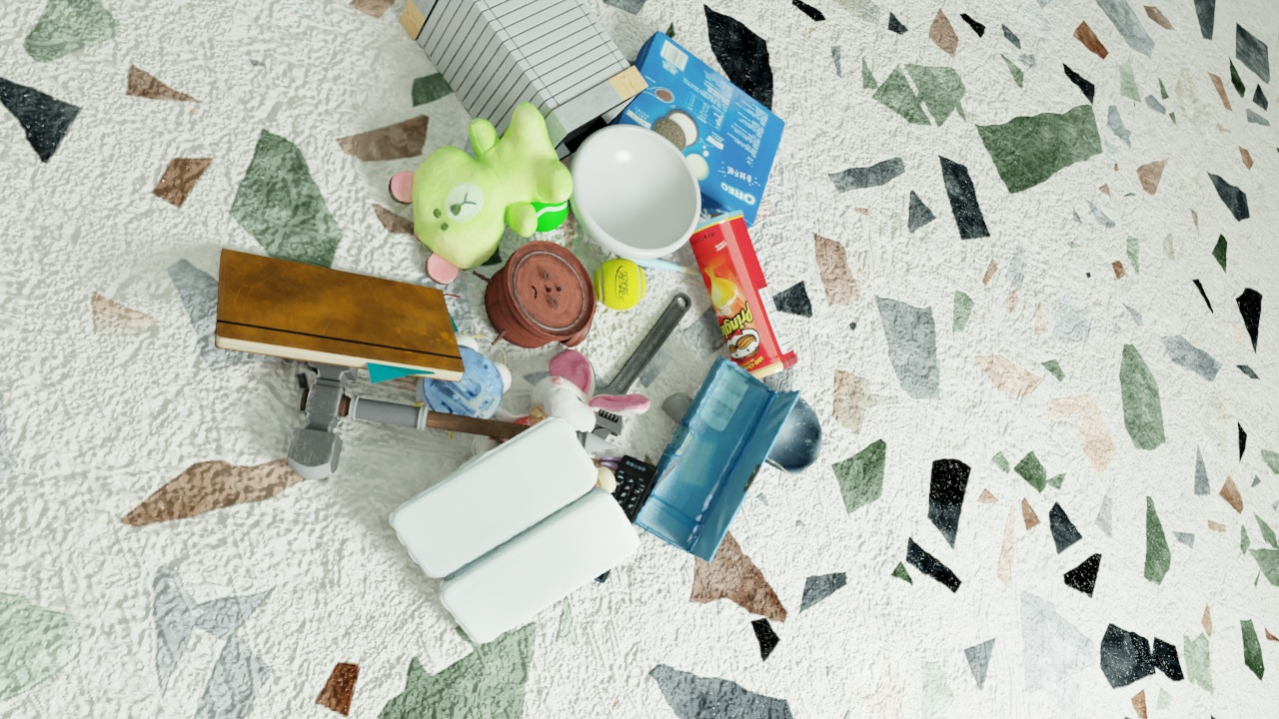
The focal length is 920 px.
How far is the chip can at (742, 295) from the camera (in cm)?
120.8
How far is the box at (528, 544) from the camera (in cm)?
94.0
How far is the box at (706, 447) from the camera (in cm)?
108.2
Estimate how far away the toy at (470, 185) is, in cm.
104.5
